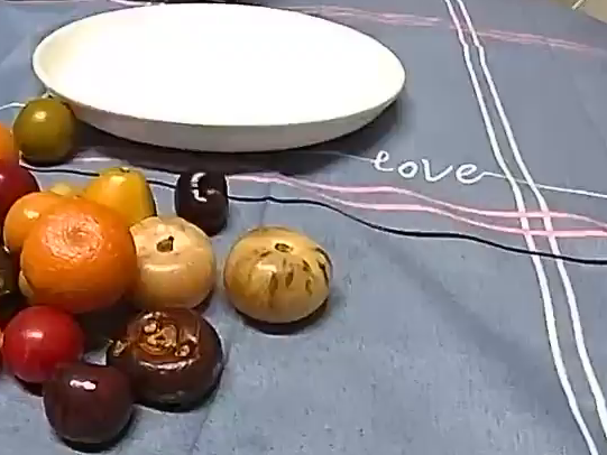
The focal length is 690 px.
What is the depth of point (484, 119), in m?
0.450
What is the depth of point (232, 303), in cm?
28.7
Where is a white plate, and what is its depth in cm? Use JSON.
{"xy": [187, 74], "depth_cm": 49.7}
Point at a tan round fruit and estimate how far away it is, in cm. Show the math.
Pixel: (275, 276)
Edges: (224, 265), (330, 286)
Span in pixels = sqrt((330 - 224)^2 + (286 - 265)^2) = 108 px
Real span: about 4.4 cm
Distance = focal length * real span / span in pixels = 690 * 4.4 / 108 = 28.1 cm
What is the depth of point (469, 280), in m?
0.313
